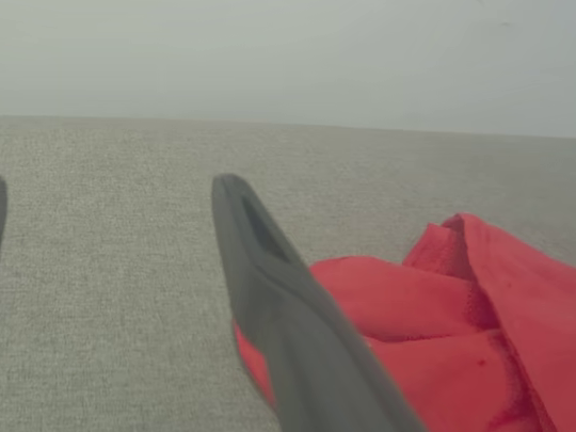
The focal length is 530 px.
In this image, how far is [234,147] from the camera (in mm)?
420

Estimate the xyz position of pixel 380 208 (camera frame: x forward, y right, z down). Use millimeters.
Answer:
(386, 59, -6)

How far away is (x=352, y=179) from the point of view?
412mm

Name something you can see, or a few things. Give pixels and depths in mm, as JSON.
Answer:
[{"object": "shirt", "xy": [569, 408], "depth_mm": 244}]

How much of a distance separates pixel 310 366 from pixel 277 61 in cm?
58.2

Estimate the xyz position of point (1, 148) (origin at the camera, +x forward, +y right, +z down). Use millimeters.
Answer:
(338, -203, -46)

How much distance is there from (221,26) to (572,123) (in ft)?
1.757

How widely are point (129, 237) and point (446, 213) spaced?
0.221 metres

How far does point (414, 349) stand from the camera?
0.833 feet

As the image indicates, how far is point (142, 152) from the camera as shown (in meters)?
0.381

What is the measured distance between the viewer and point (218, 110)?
24.79 inches

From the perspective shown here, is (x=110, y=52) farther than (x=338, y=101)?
No

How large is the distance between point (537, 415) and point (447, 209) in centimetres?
18.3

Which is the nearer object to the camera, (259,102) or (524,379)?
(524,379)

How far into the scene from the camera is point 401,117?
2.406 ft

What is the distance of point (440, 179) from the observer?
44.6cm

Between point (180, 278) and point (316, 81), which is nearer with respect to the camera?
point (180, 278)

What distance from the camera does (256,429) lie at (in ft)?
0.741
